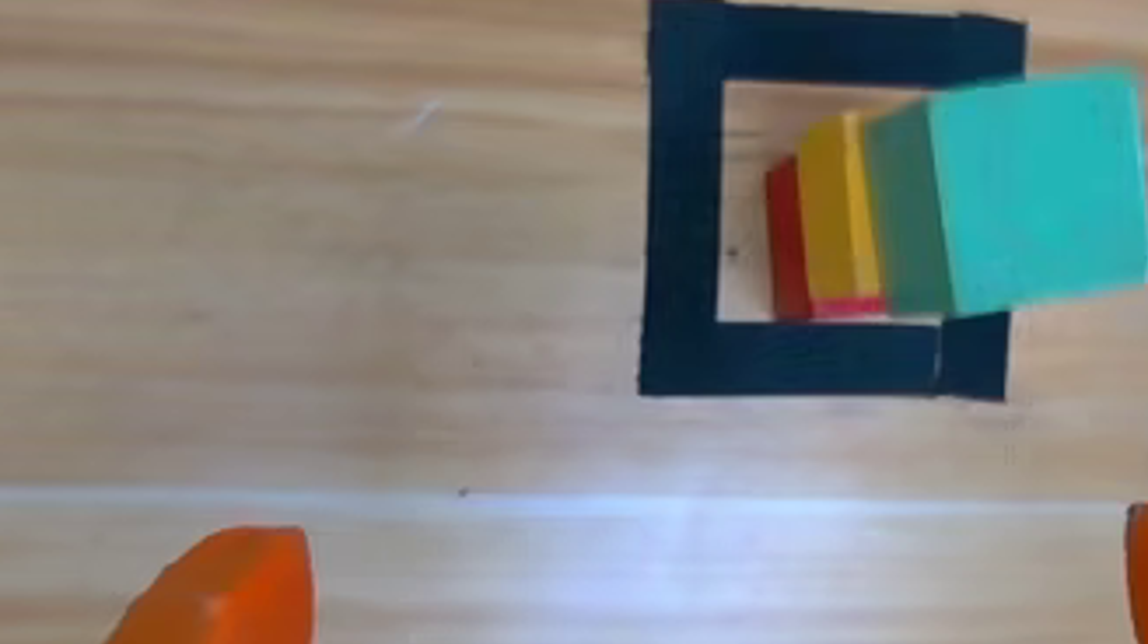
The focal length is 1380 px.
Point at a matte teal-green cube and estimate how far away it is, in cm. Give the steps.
Pixel: (1041, 162)
Edge pixels: (1029, 81), (1052, 297)
Span in the image = sqrt((1052 - 1029)**2 + (297 - 81)**2) = 217 px
Real span ~ 3.9 cm
Depth = focal length * real span / span in the image = 1380 * 3.9 / 217 = 24.8 cm
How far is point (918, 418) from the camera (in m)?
0.375
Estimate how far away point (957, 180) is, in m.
0.249
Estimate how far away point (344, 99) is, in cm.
34.6
